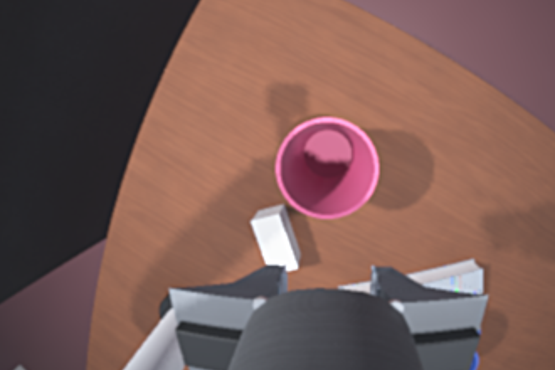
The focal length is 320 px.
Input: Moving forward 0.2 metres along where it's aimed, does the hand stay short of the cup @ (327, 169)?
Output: yes
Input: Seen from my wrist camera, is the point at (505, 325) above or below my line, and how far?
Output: 0.254 metres down
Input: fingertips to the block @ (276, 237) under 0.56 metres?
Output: yes
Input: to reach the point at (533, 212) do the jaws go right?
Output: yes
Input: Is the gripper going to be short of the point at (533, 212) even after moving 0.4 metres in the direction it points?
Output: no
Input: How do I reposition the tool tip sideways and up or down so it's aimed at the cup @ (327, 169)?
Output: 0.005 metres left, 0.000 metres up
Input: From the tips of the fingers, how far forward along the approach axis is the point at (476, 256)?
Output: 0.249 metres
